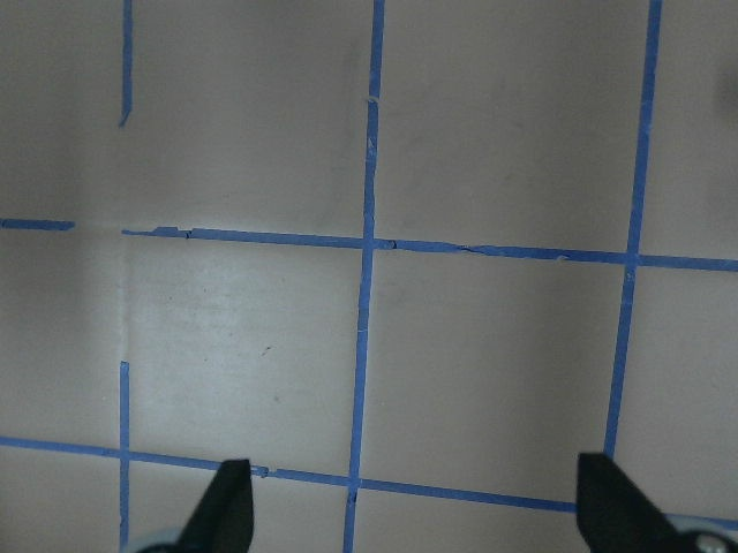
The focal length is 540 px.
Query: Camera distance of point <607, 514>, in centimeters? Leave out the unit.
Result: 12.6
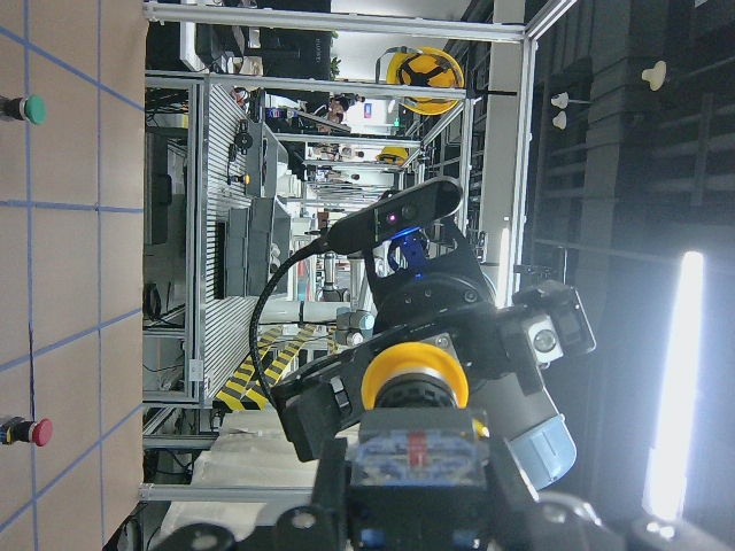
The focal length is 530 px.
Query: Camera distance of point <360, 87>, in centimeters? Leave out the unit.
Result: 173.3
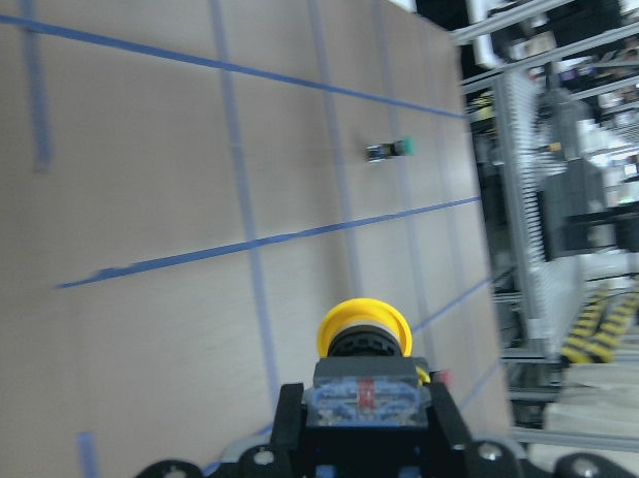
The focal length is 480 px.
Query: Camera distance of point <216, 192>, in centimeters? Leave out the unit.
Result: 60.2
